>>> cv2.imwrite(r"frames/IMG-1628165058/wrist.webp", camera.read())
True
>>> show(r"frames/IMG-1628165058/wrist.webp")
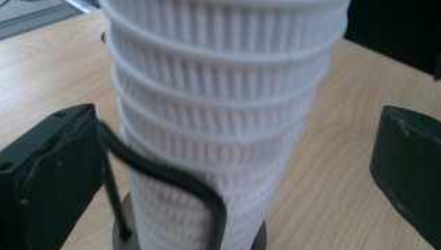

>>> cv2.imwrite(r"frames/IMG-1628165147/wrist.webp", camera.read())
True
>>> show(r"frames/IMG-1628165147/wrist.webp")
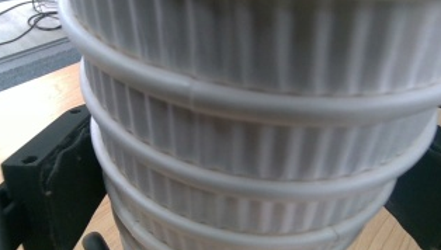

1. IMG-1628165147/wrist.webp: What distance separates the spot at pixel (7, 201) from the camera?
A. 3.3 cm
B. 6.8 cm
B
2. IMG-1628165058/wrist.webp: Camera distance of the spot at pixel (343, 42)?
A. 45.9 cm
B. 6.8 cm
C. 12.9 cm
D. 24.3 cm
A
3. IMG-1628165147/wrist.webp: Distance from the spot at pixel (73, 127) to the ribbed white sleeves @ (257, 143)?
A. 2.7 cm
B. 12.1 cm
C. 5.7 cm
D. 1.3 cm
C
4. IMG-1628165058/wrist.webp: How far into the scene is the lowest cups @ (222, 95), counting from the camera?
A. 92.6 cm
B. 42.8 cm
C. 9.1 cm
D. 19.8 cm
C
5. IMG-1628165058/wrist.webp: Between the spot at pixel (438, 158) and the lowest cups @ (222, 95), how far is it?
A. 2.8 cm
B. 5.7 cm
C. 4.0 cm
B
